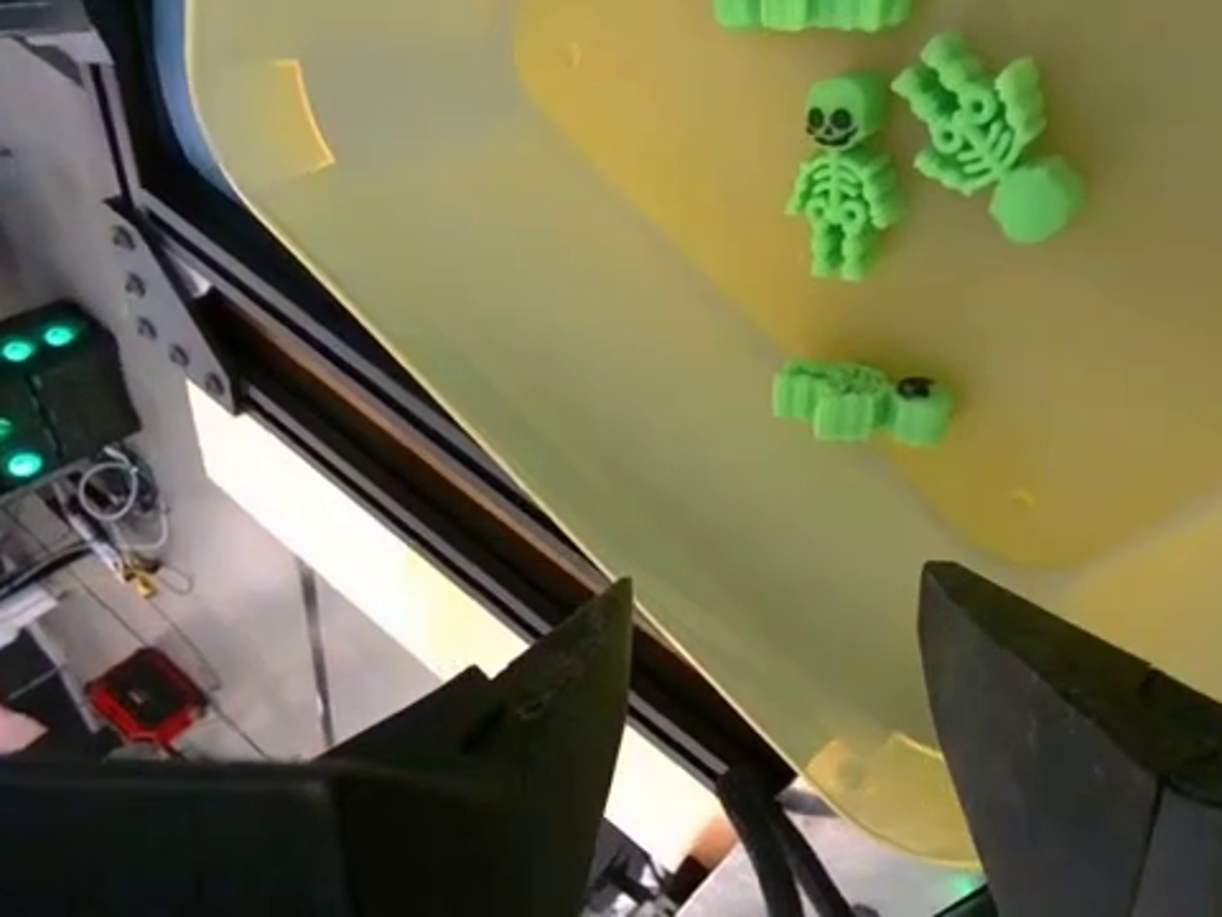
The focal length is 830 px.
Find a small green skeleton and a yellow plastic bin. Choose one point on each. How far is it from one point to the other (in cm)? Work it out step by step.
Small green skeleton: at (849, 199), depth ≈ 14.5 cm
Yellow plastic bin: at (515, 161), depth ≈ 18.0 cm
Offset across the image ≈ 6.9 cm
Depth offset = 18.0 - 14.5 = 3.5 cm
Total distance = √(offset across the image² + depth offset²) = √(6.9² + 3.5²) = 7.7 cm
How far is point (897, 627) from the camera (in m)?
0.168
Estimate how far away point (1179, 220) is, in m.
0.127
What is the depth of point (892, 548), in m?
0.176
